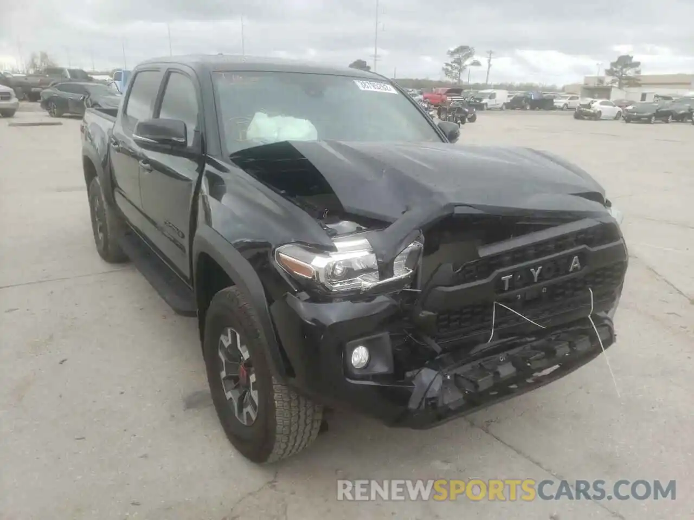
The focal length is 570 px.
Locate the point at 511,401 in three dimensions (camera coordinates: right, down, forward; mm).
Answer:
(928, 803, 3215)

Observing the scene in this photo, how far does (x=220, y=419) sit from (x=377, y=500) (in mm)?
879

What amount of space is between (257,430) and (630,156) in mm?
15651

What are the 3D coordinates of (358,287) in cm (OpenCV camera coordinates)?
(4, 10, 208)

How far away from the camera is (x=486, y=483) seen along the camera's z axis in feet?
8.48

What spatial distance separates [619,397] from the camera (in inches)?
129

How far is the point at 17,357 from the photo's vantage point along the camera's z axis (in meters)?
3.61

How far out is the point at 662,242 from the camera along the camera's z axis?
645 cm

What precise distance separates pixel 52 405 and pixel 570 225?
2806 millimetres

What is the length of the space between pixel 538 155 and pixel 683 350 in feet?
6.25

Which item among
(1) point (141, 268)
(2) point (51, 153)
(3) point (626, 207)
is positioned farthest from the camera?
(2) point (51, 153)

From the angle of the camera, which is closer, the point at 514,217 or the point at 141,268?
the point at 514,217

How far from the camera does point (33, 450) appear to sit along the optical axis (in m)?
2.72

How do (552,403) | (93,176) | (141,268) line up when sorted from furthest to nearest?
(93,176) → (141,268) → (552,403)

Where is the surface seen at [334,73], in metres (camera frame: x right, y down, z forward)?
(-0.08, -1.23, 3.73)

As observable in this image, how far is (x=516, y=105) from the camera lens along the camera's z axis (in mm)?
53344

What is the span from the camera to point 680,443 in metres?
2.86

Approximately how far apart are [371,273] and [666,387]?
2.32 m

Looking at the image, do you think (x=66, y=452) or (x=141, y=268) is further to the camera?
(x=141, y=268)

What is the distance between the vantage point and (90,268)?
527 cm

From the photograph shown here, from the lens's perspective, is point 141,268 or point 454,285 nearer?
point 454,285

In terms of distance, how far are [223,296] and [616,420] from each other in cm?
218

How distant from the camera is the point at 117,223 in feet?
16.2
